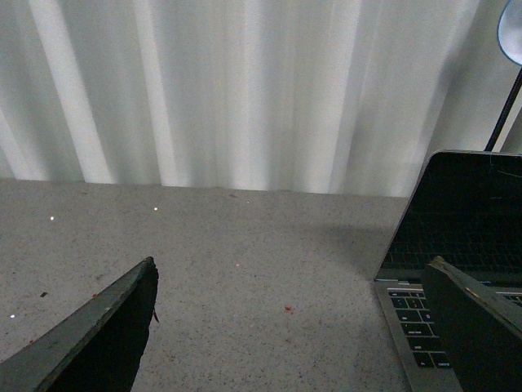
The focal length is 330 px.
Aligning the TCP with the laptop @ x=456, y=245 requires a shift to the right.
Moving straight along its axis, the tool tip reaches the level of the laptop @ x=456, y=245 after 0.236 m.
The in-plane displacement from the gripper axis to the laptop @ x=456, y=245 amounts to 0.230 m to the right and 0.174 m down.
